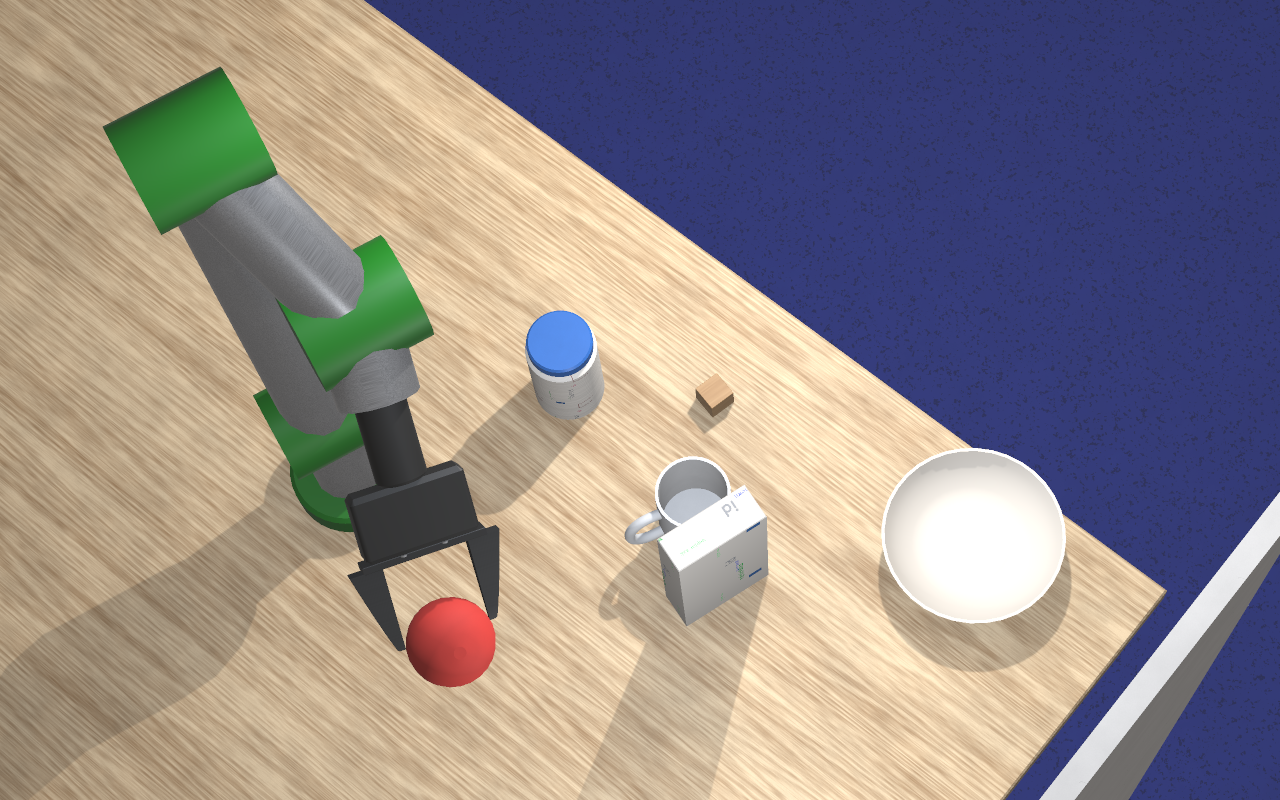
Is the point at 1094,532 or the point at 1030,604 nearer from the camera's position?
the point at 1030,604

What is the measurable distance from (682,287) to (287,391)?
504 mm

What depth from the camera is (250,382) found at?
252.5cm

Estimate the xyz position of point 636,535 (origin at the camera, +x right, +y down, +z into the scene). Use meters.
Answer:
(-0.003, 0.127, 2.408)

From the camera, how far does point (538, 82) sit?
3504 mm

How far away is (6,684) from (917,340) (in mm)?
1369

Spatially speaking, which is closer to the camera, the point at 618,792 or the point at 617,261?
the point at 618,792

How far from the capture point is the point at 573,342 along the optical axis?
7.816 ft

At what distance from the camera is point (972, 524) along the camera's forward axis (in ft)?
7.972

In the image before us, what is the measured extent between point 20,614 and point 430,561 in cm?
39.6

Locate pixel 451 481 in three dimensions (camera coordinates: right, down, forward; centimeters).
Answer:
(-14.7, 6.4, 200.4)

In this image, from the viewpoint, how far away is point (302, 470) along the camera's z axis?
2.290 metres

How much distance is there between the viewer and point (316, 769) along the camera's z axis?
2.386 metres

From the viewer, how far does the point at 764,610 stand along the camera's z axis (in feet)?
7.926

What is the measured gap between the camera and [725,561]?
2302 millimetres

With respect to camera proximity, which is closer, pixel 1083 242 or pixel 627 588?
pixel 627 588

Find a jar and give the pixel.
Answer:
[564,365]

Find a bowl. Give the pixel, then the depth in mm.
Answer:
(973, 535), 2426 mm

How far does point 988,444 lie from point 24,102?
130.8cm
